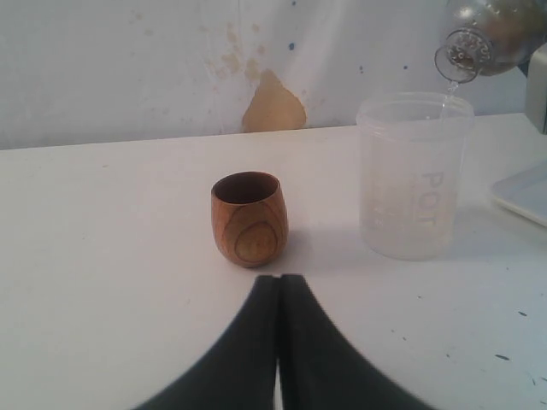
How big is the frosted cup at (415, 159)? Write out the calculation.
Real size ≈ 16.1 cm
Edge pixels: (415, 93), (415, 260)
Size in the image = 260 − 93 = 167 px
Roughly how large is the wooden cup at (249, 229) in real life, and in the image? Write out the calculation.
Real size ≈ 9.2 cm
Edge pixels: (248, 172), (251, 266)
Size in the image = √((251 − 248)² + (266 − 172)²) = 94 px
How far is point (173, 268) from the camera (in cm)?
41.6
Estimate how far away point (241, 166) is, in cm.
60.5
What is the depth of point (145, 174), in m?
0.60
